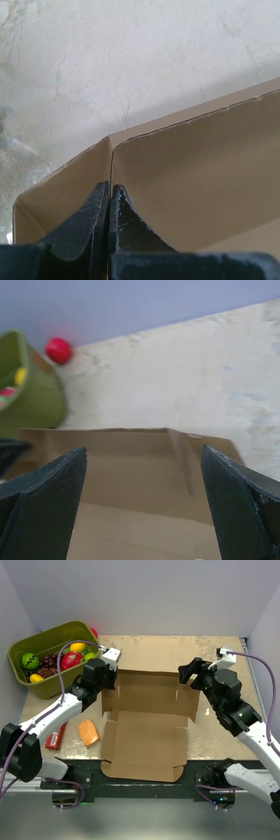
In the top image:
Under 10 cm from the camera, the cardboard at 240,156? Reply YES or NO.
NO
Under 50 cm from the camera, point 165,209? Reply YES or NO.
YES
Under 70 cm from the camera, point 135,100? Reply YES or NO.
YES
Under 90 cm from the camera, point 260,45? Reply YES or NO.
YES
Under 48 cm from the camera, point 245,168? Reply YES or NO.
YES
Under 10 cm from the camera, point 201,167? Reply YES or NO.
NO
